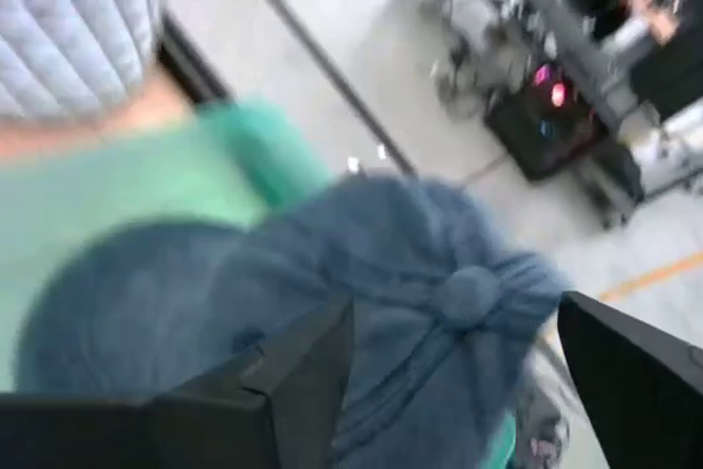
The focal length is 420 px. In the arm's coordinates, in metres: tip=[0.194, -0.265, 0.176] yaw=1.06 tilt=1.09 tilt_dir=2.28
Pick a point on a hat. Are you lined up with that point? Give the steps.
Hat: at (447, 300)
Going straight down, the gripper lands at: (453, 309)
Gap right in the image ~ -0.004 m
Gap up in the image ~ 0.000 m
Image right, in the arm's axes = (cos(yaw), sin(yaw)) = (cos(1.06), sin(1.06)) = (0.489, 0.872)
Image up, in the arm's axes = (-sin(yaw), cos(yaw)) = (-0.872, 0.489)
Move = gap right * image right + gap up * image up = -0.004 * (0.489, 0.872) + 0.000 * (-0.872, 0.489) = (-0.002, -0.003) m
New position = tip + move = (0.194, -0.265) + (-0.002, -0.003) = (0.192, -0.268) m
Distance to move = sqrt((-0.002)**2 + (-0.003)**2) = 0.004 m
Lined up (within 0.02 m)? 0.004 < 0.02, so yes
